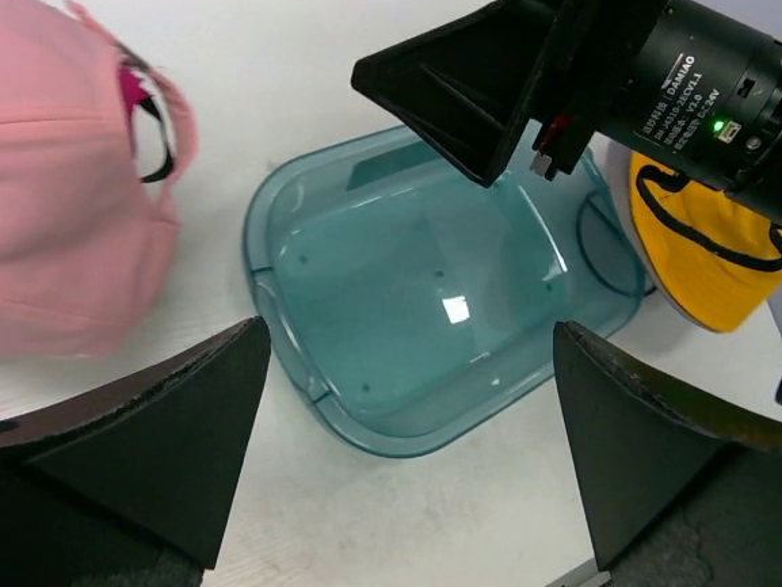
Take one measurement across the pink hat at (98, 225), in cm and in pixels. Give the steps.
True span: about 17.0 cm
Opposite edges: (98, 25), (98, 354)
Span in pixels = 354 - 25 = 329 px
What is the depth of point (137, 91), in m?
0.256
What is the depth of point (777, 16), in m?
0.711
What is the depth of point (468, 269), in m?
0.549
